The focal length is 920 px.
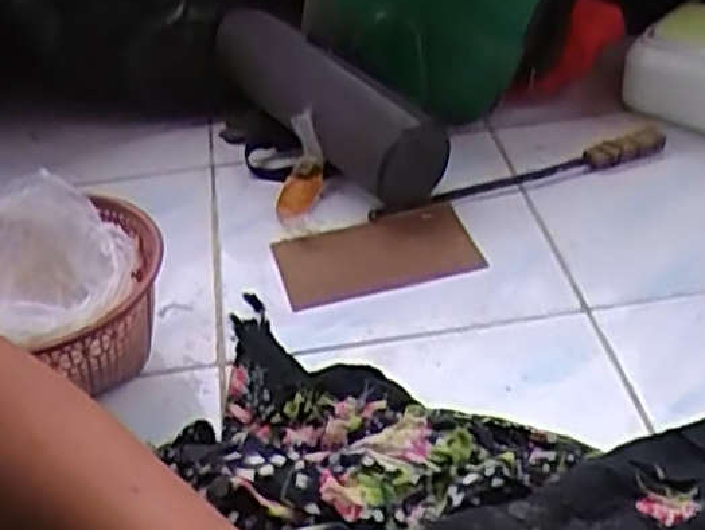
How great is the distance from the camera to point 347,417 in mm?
669

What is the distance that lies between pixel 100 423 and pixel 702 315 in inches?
23.55

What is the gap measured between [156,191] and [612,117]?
523 millimetres

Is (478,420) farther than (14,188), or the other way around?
(14,188)

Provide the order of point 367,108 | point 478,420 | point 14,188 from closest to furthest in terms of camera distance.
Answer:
1. point 478,420
2. point 14,188
3. point 367,108

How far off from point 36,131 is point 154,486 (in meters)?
0.836

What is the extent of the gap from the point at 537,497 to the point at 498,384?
13.6 centimetres

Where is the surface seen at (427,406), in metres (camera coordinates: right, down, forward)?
(0.054, 0.103, 0.670)

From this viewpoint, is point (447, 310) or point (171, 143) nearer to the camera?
point (447, 310)

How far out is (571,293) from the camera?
80.2 cm

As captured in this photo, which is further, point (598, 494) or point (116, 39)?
point (116, 39)

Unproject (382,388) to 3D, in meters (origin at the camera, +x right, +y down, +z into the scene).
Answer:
(0.023, 0.093, 0.700)

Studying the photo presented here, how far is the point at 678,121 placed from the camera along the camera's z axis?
0.996 metres

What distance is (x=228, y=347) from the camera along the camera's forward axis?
76.8 cm

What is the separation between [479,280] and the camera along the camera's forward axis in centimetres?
83.4

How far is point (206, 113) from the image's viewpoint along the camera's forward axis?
1.073 meters

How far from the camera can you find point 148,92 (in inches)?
42.40

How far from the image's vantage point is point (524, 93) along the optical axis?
3.322 ft

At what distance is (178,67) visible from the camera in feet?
3.522

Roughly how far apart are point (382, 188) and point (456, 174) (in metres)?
0.170

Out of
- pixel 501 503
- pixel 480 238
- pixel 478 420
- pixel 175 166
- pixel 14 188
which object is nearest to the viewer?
pixel 501 503

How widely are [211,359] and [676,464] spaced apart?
365 millimetres

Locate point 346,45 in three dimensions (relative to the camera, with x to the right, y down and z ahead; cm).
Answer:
(-0.7, -24.1, 100.8)
